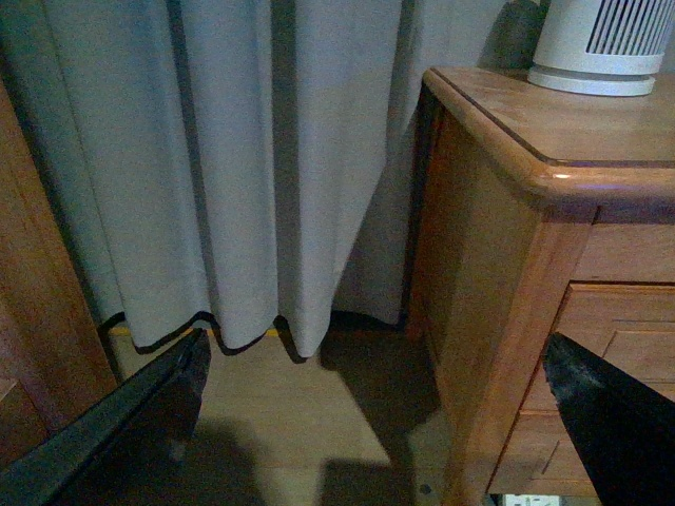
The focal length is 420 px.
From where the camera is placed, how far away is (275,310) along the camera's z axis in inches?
30.79

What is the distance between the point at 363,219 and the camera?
0.725 metres

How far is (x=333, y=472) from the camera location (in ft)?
2.046

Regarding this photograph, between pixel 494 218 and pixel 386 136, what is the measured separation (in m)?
0.319

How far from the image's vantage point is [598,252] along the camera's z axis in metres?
0.306

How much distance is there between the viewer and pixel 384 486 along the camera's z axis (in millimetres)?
606

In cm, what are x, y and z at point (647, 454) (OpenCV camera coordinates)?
(5.4, 3.4, 7.3)

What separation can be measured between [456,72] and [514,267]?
35.5 cm

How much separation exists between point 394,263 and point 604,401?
664 mm

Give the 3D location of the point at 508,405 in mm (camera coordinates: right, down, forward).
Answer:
(159, 136, 389)

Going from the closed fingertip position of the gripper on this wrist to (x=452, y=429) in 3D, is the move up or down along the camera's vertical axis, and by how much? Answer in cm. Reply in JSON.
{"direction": "down", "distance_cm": 17.5}

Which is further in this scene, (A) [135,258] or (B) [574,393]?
(A) [135,258]

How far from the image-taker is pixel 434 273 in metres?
0.617

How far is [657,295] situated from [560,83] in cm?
29.5

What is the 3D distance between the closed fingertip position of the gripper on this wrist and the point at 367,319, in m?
0.826

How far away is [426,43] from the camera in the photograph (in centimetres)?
56.4

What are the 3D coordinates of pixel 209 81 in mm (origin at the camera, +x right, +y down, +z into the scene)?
(-158, -219, 517)

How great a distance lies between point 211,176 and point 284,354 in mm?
393

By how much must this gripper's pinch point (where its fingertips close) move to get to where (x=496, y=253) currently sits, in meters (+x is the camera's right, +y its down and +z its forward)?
(0.131, -0.026, 0.267)

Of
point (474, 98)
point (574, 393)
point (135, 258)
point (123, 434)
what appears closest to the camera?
point (123, 434)

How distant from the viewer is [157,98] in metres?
0.573

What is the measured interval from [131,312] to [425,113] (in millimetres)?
577

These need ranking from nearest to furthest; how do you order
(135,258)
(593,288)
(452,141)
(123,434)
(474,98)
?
(123,434), (593,288), (474,98), (452,141), (135,258)

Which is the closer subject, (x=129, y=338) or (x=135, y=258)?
(x=135, y=258)

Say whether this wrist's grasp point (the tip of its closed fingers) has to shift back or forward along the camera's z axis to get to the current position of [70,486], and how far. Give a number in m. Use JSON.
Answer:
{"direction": "back", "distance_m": 0.043}

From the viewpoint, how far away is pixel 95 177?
571 millimetres
